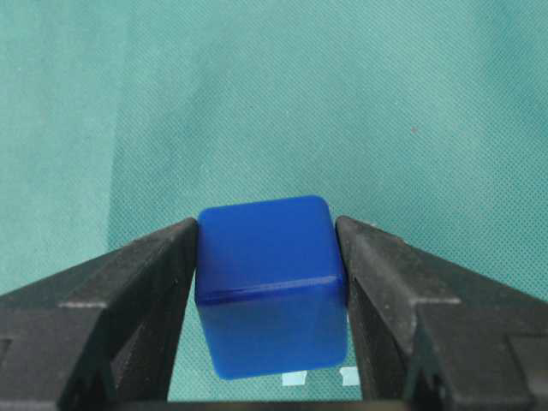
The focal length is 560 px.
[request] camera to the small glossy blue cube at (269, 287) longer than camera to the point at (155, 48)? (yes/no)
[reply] no
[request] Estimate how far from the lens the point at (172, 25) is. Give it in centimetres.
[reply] 24.8 centimetres
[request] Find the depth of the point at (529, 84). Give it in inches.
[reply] 9.0 inches
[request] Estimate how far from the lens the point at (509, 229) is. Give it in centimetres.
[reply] 21.7 centimetres
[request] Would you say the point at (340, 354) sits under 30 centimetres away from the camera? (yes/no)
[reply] yes
